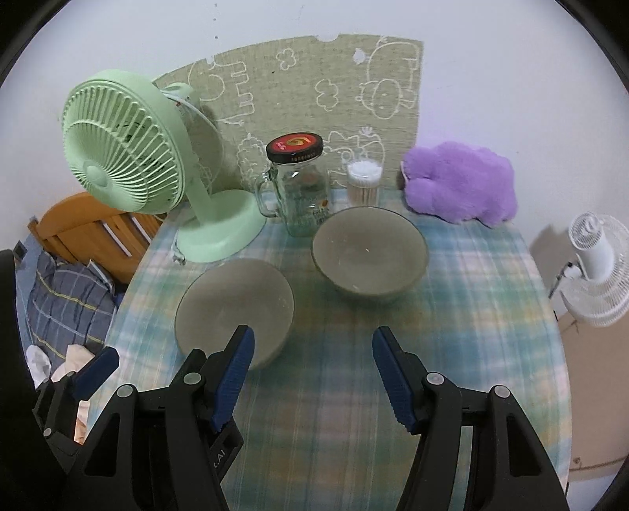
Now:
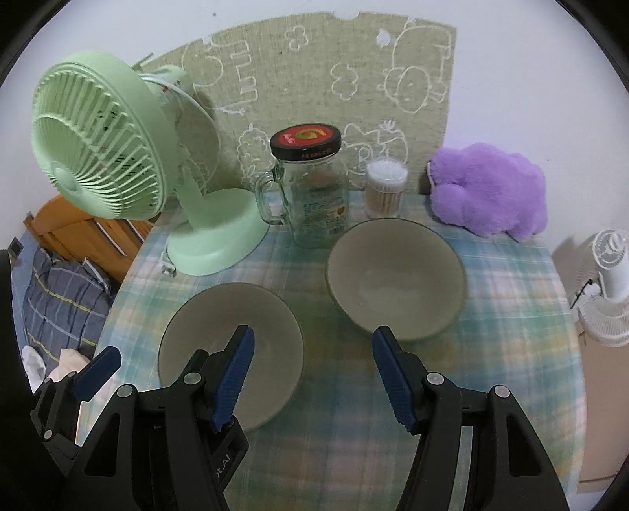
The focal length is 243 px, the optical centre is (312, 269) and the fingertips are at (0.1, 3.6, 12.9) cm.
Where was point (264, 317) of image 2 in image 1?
[261, 294]
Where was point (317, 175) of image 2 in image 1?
[305, 174]
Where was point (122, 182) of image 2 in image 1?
[150, 178]
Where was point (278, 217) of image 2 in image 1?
[273, 211]
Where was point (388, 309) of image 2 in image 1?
[366, 280]
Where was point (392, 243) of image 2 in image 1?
[367, 227]
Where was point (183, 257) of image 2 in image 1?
[192, 248]
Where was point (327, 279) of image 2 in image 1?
[314, 258]
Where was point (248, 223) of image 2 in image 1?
[248, 217]
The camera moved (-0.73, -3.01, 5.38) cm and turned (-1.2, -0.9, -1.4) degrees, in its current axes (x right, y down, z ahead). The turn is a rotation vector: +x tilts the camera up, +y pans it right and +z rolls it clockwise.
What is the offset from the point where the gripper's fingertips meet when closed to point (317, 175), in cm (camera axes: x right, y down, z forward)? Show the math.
Same point in image 1: (305, 174)
Lens distortion: small
Without the rotation = (305, 174) rotated by (1.2, 0.9, 1.4) degrees = (311, 168)
Disparity in y = 168 - 175 = -7 px, too small to triangulate
Estimated depth ≈ 22.4 cm
Right of the camera ≈ 0.5 cm
Down from the camera ≈ -9.1 cm
From the fingertips = (right, down, depth) - fingertips = (0.5, -9.1, 22.4) - (0.1, 3.6, 12.9) = (0.4, -12.7, 9.5) cm
Between the fingers? no
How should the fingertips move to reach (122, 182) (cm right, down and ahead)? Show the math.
Same point in image 1: (150, 178)
Lens distortion: too large to triangulate
Estimated depth ≈ 14.2 cm
Right of the camera ≈ -15.3 cm
Down from the camera ≈ -7.0 cm
From the fingertips = (right, down, depth) - fingertips = (-15.3, -7.0, 14.2) - (0.1, 3.6, 12.9) = (-15.4, -10.6, 1.3) cm
Between the fingers? no
